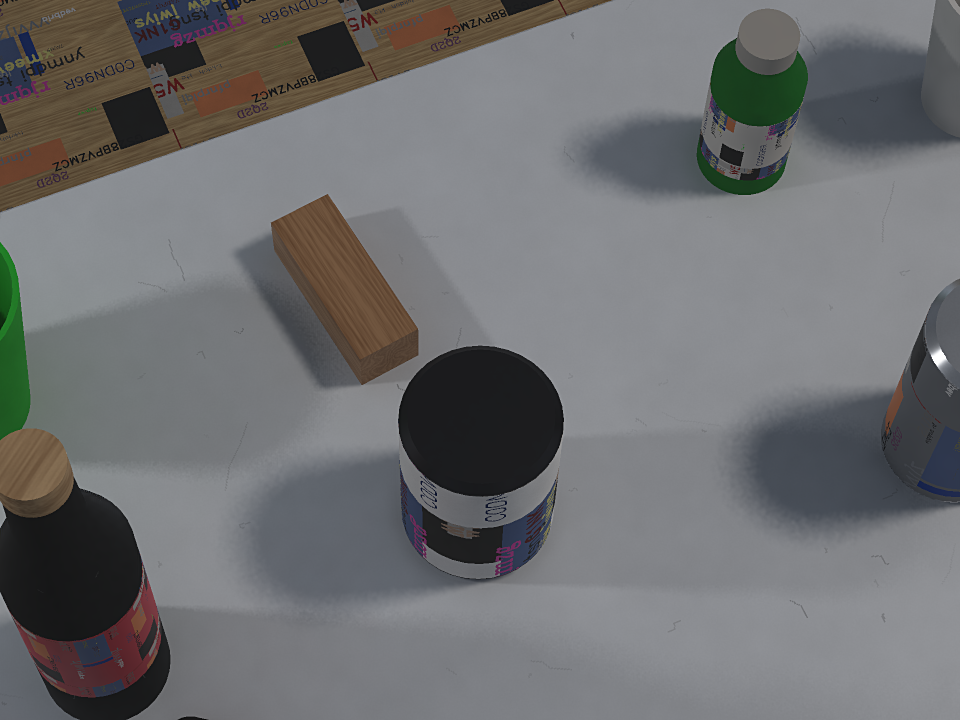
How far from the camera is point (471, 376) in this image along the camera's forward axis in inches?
39.96

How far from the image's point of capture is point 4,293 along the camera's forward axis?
106.7cm

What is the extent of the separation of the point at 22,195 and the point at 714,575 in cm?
127.2

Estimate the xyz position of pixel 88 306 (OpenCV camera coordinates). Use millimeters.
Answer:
(-199, -27, 1151)

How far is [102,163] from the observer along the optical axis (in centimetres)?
222.1

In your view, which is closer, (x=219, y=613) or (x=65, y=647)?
(x=65, y=647)

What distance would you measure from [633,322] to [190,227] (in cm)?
23.5

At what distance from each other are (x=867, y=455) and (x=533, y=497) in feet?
0.651

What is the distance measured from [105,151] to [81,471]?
1160 millimetres

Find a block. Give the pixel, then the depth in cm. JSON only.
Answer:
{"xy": [345, 289], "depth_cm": 112.6}

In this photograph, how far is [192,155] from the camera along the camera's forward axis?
46.95 inches

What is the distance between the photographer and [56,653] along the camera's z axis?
0.967 m

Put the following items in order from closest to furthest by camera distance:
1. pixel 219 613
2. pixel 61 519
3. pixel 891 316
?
pixel 61 519
pixel 219 613
pixel 891 316

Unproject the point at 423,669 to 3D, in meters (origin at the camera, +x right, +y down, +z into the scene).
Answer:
(-0.027, 0.146, 1.068)

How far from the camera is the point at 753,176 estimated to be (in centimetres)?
117.1

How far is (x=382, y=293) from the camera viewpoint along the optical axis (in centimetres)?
112.5

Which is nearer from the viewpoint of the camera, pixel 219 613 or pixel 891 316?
pixel 219 613

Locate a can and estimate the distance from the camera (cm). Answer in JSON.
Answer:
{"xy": [479, 460], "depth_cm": 99.7}

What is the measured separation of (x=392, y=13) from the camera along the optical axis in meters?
2.307
